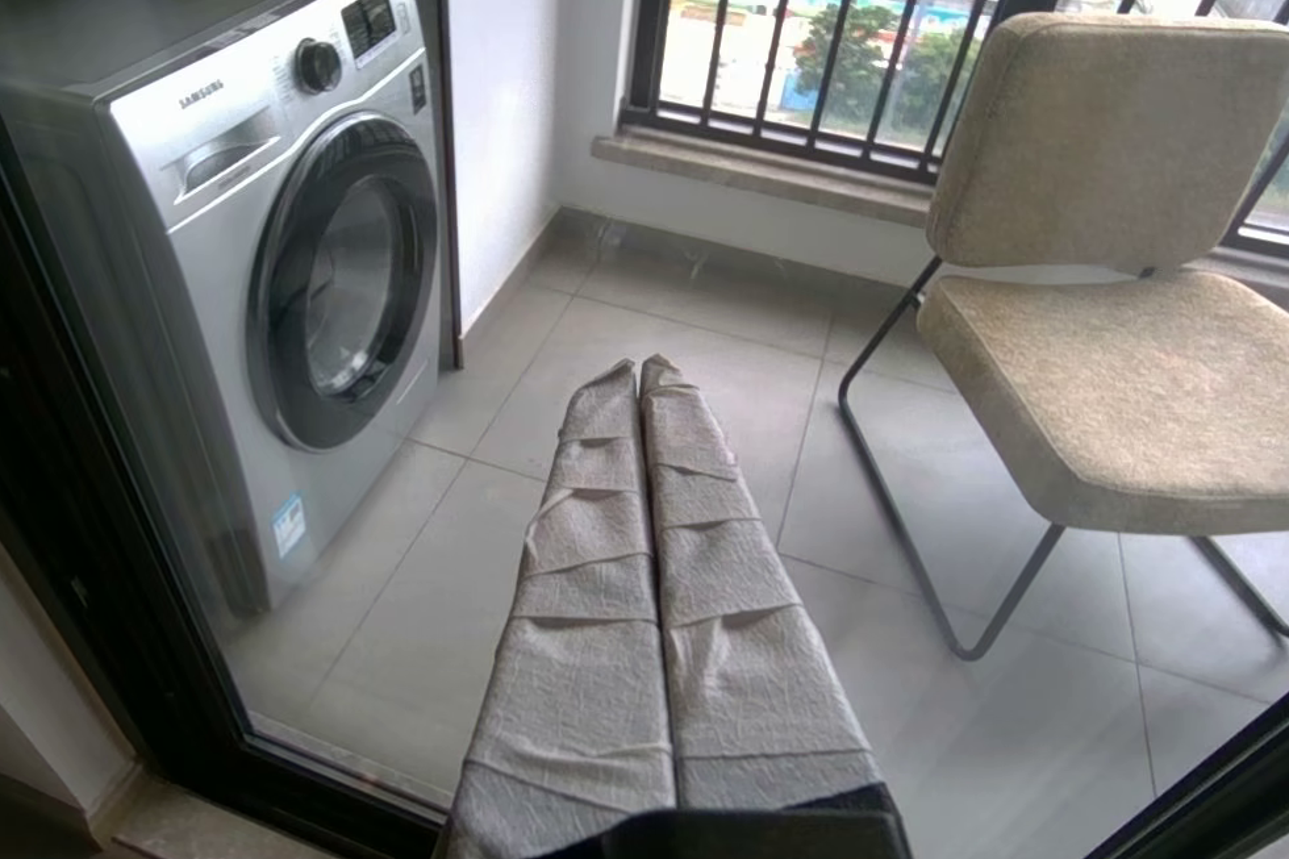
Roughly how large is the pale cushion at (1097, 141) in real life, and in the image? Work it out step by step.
Actual size ≈ 51.1 cm
Edges: (952, 137), (1264, 146)
Apparent size = √((1264 − 952)² + (146 − 137)²) = 312 px
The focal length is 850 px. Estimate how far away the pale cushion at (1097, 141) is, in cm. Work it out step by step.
Depth = focal length × actual size ÷ apparent size = 850 × 51.1 ÷ 312 = 139.2 cm
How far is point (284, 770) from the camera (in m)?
1.078
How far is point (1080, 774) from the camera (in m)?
1.203
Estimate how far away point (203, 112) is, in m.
0.865
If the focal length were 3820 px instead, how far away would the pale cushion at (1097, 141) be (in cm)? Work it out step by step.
Depth = focal length × actual size ÷ apparent size = 3820 × 51.1 ÷ 312 = 625.6 cm
